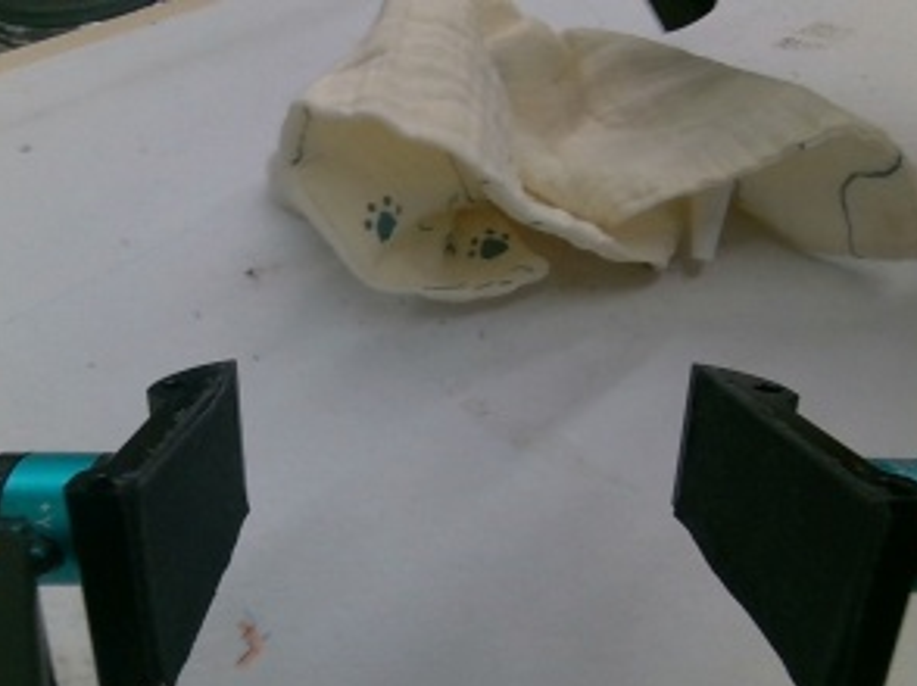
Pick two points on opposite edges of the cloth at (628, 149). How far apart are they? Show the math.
Actual size ≈ 20.0 cm
Endpoints: (279, 149), (899, 149)
Size in the image = 899 − 279 = 620 px
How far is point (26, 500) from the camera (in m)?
0.073
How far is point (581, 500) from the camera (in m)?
0.187
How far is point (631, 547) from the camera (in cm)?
17.8
